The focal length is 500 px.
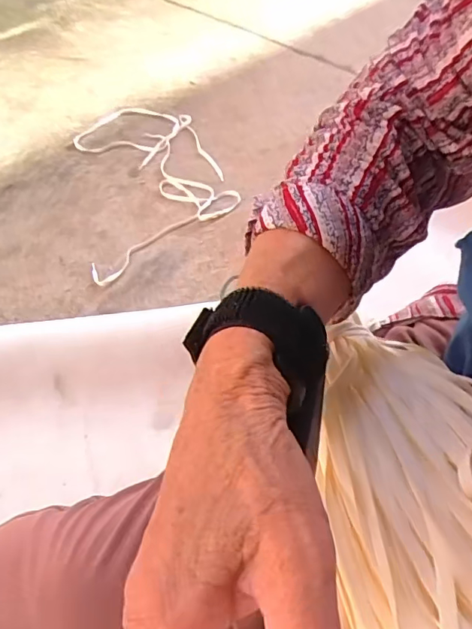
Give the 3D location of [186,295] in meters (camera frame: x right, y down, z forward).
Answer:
(-0.086, -0.033, 0.877)

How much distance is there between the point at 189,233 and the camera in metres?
0.990

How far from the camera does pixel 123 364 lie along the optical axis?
747mm

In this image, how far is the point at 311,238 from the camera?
22.6cm

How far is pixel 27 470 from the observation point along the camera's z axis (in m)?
0.665

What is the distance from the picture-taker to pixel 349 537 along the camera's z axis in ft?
0.892

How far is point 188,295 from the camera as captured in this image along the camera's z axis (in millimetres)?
877

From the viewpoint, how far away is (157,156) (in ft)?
3.798

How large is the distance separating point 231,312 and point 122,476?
0.534 meters

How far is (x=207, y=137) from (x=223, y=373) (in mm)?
1138

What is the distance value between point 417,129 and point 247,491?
197 millimetres

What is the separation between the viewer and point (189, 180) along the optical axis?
1089 mm

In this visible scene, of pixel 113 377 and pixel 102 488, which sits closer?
pixel 102 488

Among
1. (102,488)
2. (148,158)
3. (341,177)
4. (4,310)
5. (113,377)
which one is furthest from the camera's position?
(148,158)

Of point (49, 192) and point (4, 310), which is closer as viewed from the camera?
point (4, 310)

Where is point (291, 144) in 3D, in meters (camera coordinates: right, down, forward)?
(0.136, -0.412, 1.200)

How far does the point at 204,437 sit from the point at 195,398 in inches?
0.80

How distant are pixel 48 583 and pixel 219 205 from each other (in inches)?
32.94

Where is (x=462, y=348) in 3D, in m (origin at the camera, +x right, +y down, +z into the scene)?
(0.143, 0.021, 0.317)

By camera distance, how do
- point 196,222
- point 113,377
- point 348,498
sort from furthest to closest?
point 196,222 → point 113,377 → point 348,498

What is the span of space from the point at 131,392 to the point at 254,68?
1.103 meters

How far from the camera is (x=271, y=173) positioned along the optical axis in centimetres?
115.2

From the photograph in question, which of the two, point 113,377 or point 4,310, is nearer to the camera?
point 113,377
